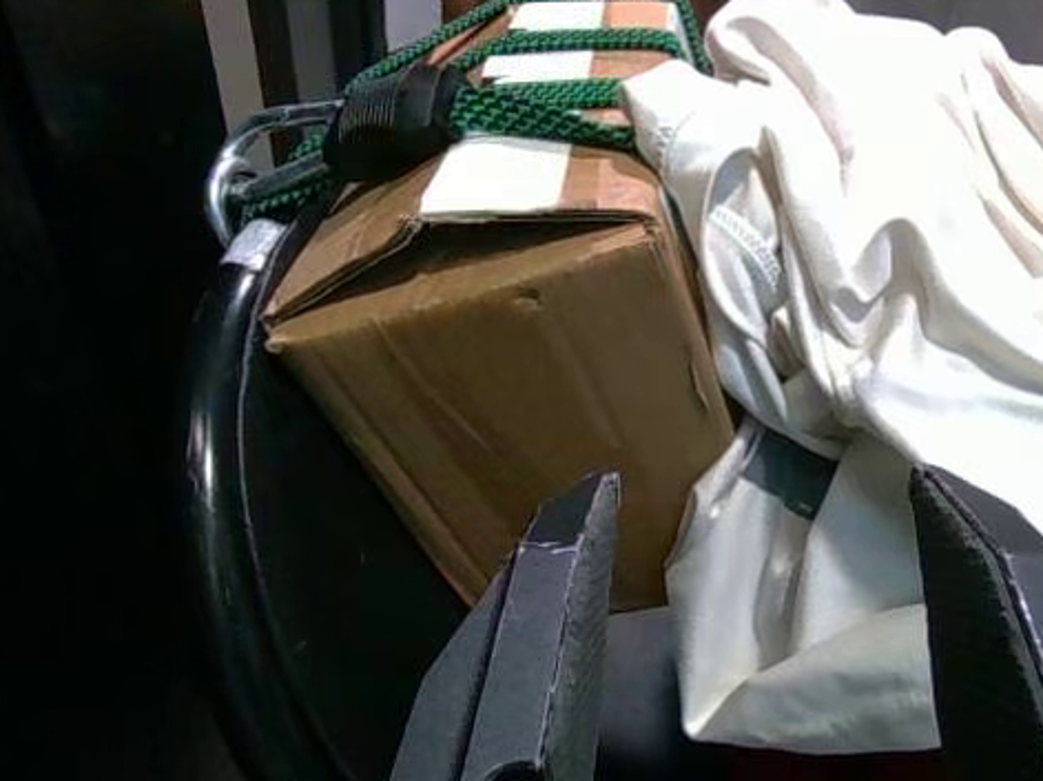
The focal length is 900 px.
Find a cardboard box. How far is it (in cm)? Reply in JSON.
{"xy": [492, 335], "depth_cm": 22.7}
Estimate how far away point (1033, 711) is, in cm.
7.0
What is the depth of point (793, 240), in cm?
22.9
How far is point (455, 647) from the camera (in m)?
0.078
